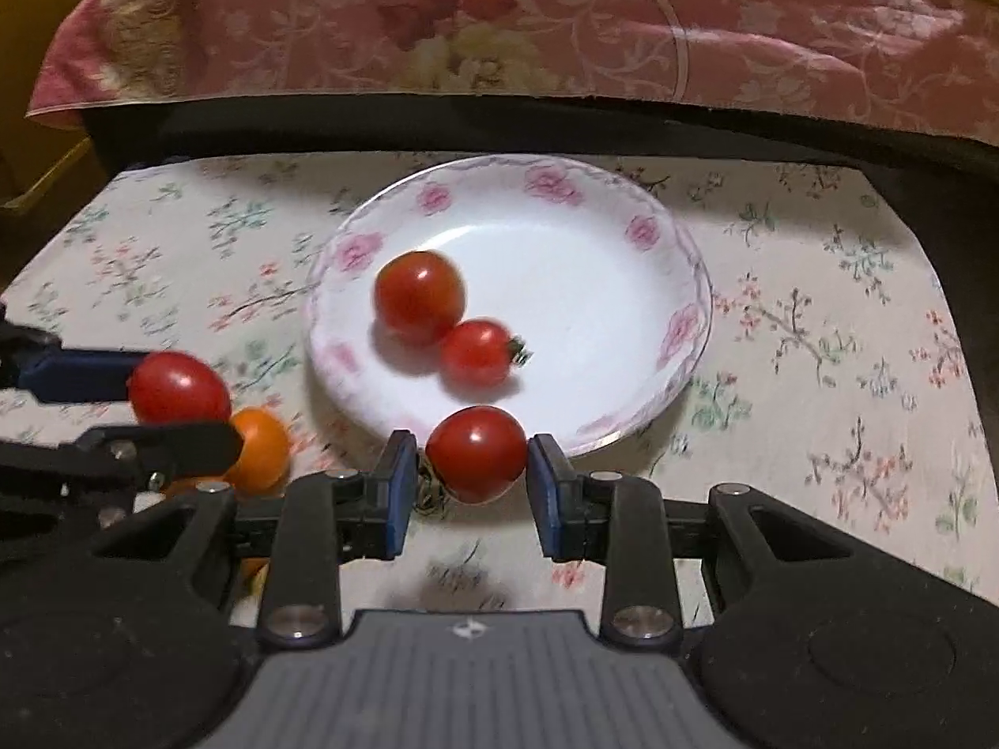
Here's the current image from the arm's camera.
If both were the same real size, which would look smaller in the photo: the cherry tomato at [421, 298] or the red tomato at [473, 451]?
The cherry tomato
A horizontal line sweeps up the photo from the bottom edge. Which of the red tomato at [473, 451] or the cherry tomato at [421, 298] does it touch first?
The red tomato
